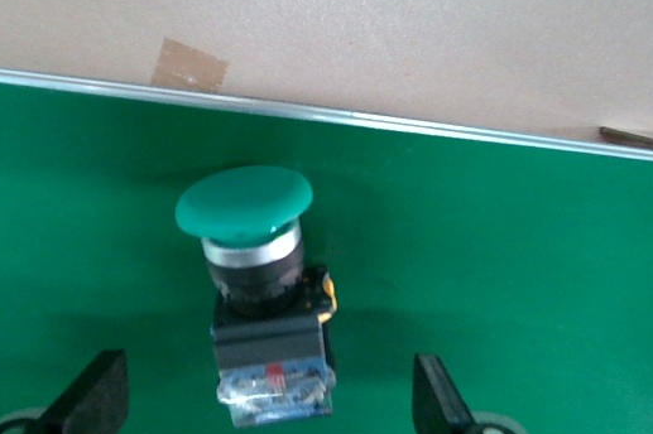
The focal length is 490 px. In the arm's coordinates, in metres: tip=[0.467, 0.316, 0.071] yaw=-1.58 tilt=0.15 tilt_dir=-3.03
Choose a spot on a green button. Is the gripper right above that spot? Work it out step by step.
Green button: at (236, 206)
Going straight down, the gripper lands at: (274, 366)
Gap right in the picture ≈ -0.010 m
Gap up in the picture ≈ 0.059 m
Picture right, in the arm's axes = (cos(yaw), sin(yaw)) = (cos(-1.58), sin(-1.58)) = (-0.009, -1.000)
Picture up, in the arm's axes = (-sin(yaw), cos(yaw)) = (1.000, -0.009)
Move = gap right · picture right + gap up · picture up = -0.010 · (-0.009, -1.000) + 0.059 · (1.000, -0.009) = (0.059, 0.009) m
Target = tip + move = (0.467, 0.316) + (0.059, 0.009) = (0.526, 0.325) m
Length of the move = √(0.059² + 0.009²) = 0.060 m
Lined up (within 0.02 m)? 0.060 ≥ 0.02, so no
